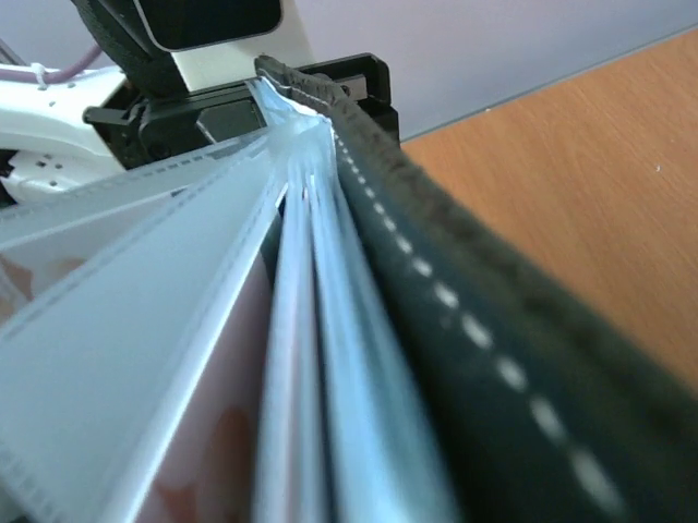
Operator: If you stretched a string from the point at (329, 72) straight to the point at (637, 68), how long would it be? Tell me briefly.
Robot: The distance of the point at (329, 72) from the point at (637, 68) is about 57cm.
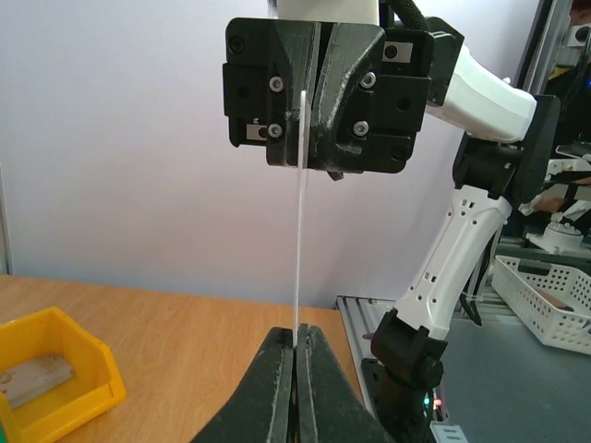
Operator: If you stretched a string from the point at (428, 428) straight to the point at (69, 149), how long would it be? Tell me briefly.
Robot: The distance of the point at (428, 428) from the point at (69, 149) is about 77cm.
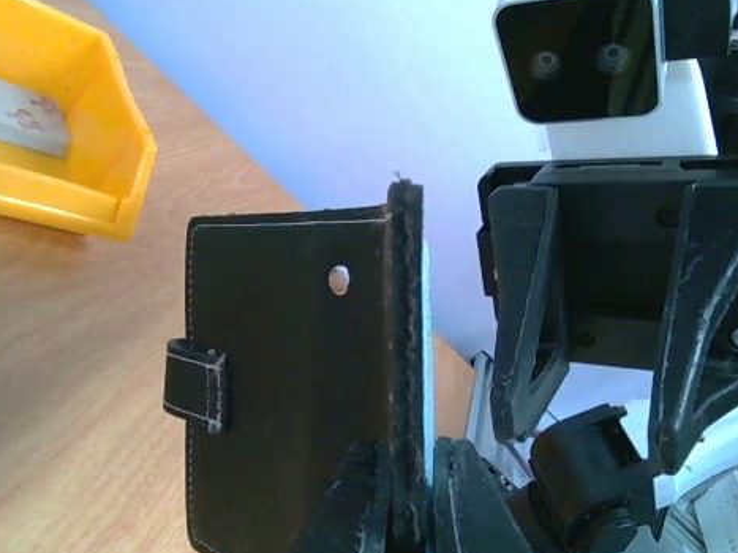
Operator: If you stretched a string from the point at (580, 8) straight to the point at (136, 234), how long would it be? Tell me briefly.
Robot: The distance of the point at (580, 8) from the point at (136, 234) is about 40cm.
